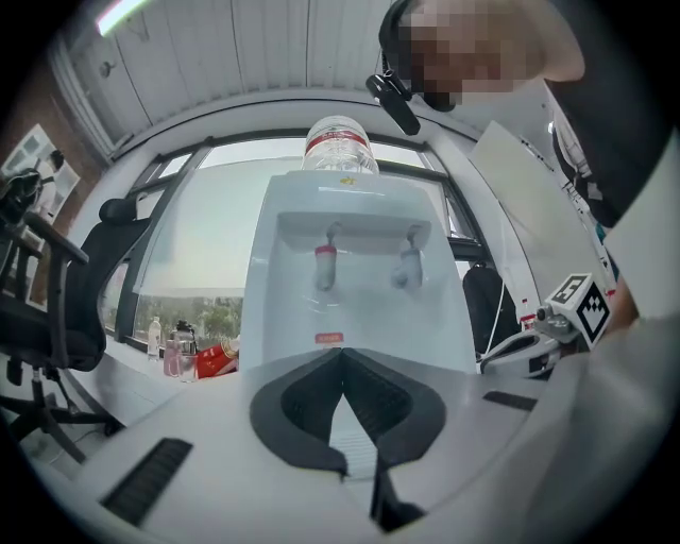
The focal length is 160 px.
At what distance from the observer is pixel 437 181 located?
4.142 ft

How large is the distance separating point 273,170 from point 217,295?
3.459ft

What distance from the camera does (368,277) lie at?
22.1 centimetres

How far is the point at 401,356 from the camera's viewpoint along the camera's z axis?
18.3 centimetres

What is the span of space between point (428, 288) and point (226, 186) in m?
1.51

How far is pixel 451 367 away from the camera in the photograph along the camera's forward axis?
16.7cm

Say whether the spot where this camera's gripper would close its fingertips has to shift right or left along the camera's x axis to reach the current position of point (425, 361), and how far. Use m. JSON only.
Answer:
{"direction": "right", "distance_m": 0.106}

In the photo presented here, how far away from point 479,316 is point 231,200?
173.9cm

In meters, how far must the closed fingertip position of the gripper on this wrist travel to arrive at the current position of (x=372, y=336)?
0.09

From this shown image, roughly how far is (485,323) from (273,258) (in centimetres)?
96.5

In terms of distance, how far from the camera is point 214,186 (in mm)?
1041

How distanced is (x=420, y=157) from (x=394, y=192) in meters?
1.99

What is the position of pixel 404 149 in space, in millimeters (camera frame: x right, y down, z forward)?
(771, -1454, 1542)

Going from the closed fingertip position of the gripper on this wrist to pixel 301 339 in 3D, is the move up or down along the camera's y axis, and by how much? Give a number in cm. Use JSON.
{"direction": "down", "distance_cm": 2.7}

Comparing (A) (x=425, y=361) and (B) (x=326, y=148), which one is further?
(B) (x=326, y=148)

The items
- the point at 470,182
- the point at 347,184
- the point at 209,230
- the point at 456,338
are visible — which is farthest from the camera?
the point at 470,182

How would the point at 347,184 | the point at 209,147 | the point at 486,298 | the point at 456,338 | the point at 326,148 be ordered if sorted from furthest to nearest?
the point at 209,147 → the point at 486,298 → the point at 326,148 → the point at 347,184 → the point at 456,338

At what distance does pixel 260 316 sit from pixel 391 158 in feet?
6.17

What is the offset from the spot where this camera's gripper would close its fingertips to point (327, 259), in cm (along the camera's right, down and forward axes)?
(-2.0, -6.6, 5.9)

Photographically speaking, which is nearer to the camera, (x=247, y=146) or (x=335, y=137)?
(x=335, y=137)

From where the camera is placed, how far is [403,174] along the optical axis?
1229 millimetres

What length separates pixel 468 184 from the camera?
1.07 metres

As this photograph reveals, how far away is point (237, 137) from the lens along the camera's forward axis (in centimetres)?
130.5

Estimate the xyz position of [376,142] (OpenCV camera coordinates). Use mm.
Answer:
(423, -1453, 1487)

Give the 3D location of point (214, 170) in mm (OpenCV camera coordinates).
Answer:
(-1166, -948, 1116)

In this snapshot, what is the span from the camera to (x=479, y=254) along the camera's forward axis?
0.95 m

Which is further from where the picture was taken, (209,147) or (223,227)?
(209,147)
